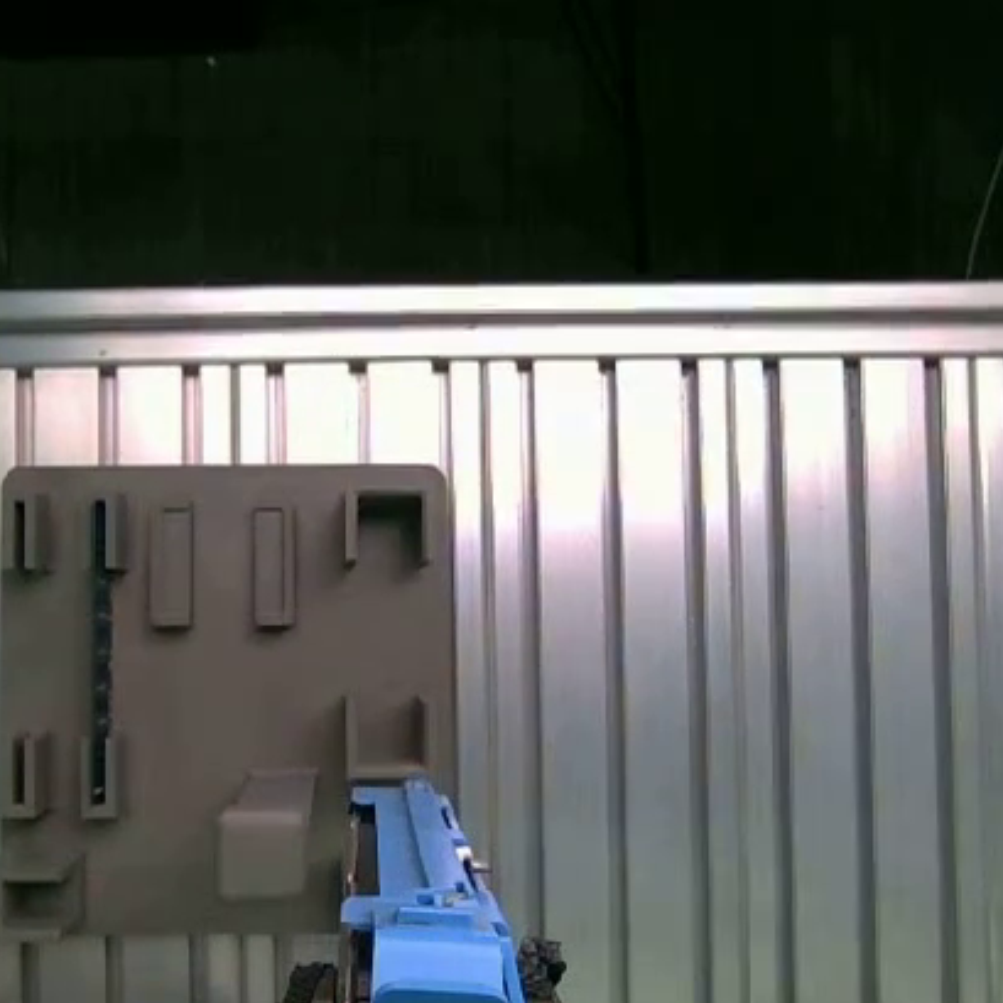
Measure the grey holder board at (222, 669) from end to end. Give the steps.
Real size ≈ 21.3 cm
Edges: (220, 468), (226, 929)
Size in the image = sqrt((226 - 220)^2 + (929 - 468)^2) = 461 px
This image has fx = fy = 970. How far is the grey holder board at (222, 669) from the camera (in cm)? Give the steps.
Depth = focal length * real size / size in the image = 970 * 21.3 / 461 = 44.8 cm
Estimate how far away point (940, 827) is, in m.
0.459
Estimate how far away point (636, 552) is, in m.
0.460
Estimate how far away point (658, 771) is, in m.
0.458
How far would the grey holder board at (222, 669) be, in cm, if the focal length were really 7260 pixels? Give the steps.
Depth = focal length * real size / size in the image = 7260 * 21.3 / 461 = 335.4 cm
